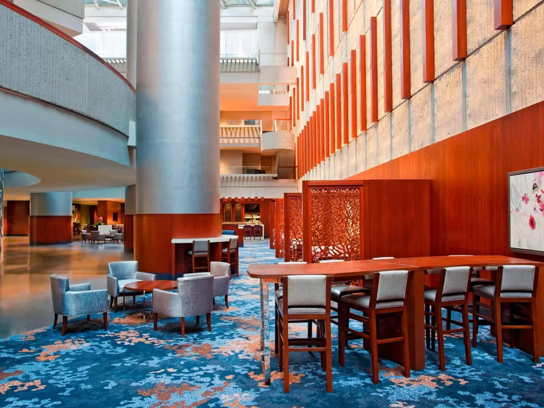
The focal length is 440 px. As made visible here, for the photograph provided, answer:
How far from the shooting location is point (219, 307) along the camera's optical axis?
23.7 ft

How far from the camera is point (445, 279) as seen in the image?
433 cm

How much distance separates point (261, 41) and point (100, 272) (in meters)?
20.5

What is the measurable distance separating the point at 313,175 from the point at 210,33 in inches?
369

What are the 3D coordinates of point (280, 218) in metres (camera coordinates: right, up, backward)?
(0.35, -0.56, -17.03)

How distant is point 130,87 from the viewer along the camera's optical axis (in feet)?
32.0

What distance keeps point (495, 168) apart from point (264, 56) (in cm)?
2389

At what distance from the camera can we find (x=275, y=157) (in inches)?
1102

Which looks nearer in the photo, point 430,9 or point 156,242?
point 430,9

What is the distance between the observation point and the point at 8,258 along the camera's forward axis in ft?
49.4

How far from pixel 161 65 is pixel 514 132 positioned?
7.38 metres

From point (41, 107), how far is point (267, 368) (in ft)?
15.8

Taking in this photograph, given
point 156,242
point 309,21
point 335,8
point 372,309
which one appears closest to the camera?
point 372,309

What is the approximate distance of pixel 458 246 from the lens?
21.7 feet

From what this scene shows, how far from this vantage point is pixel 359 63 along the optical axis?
1115 cm

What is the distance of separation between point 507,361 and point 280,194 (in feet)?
69.0

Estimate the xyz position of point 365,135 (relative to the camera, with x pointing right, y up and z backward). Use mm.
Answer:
(2358, 1722, -10938)

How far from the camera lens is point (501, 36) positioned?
5505mm

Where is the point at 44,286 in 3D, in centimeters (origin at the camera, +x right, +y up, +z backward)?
(-477, -174, -925)

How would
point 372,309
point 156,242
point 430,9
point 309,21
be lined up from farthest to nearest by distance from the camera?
1. point 309,21
2. point 156,242
3. point 430,9
4. point 372,309

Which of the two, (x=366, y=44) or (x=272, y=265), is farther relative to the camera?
(x=366, y=44)

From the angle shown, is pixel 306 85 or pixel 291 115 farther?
pixel 291 115

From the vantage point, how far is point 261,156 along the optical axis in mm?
31549
